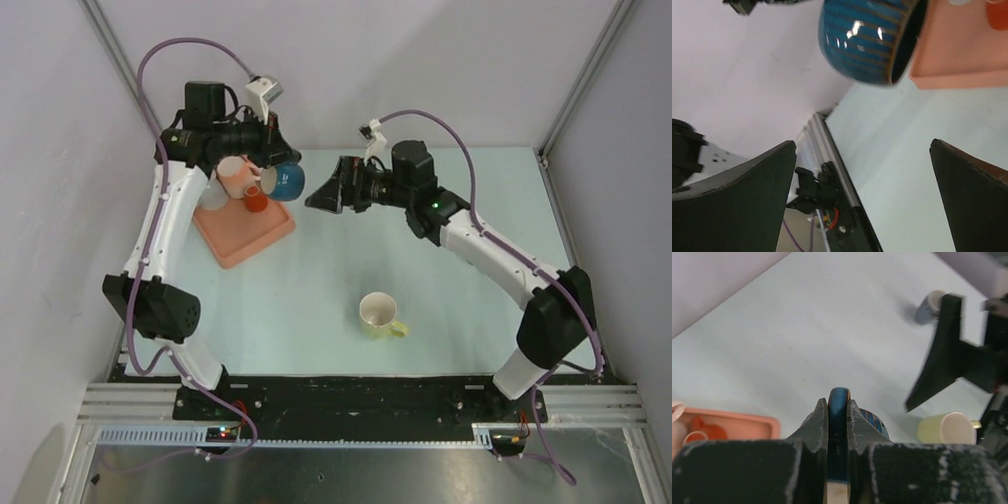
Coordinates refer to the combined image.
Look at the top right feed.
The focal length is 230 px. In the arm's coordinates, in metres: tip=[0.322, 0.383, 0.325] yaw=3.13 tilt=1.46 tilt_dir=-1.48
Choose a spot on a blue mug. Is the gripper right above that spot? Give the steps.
Blue mug: pixel (865, 38)
Going straight down, the gripper lands at: (1004, 199)
Offset right in the picture ~ 0.027 m (measured in the arm's xy plane; from this camera angle, the point appears left of the landing spot)
Offset up in the picture ~ 0.053 m
Picture right, in the arm's axes = (cos(yaw), sin(yaw)) = (cos(3.13), sin(3.13)) = (-1.000, 0.012)
Picture up, in the arm's axes = (-sin(yaw), cos(yaw)) = (-0.012, -1.000)
Move = offset right * picture right + offset up * picture up = 0.027 * (-1.000, 0.012) + 0.053 * (-0.012, -1.000) = (-0.028, -0.053) m
New position = tip + move = (0.322, 0.383) + (-0.028, -0.053) = (0.294, 0.330) m
Length of the move = sqrt((-0.028)**2 + (-0.053)**2) = 0.060 m
Lined up (within 0.02 m)? 0.060 >= 0.02, so no
